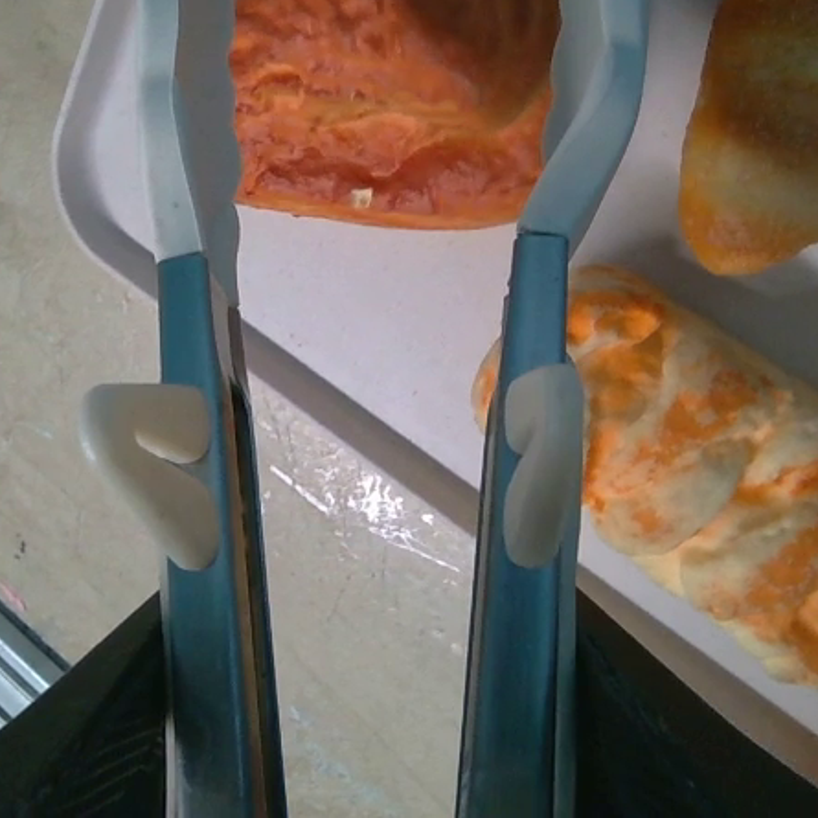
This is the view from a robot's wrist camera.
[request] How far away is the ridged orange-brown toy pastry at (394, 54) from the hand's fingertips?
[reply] 117mm
